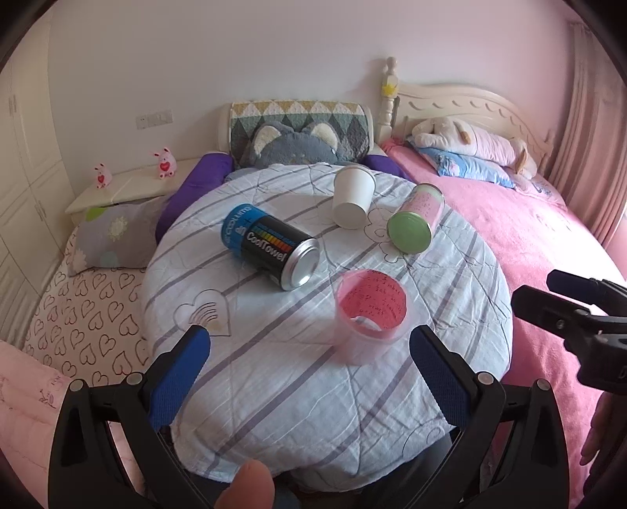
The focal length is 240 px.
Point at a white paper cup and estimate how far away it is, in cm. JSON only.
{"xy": [353, 197], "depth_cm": 34.0}
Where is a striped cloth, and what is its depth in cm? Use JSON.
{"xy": [274, 383], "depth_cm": 19.2}
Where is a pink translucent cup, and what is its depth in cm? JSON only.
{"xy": [368, 317], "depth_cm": 21.5}
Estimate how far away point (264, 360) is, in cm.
20.8
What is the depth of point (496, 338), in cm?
21.8
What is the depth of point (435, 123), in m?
1.041
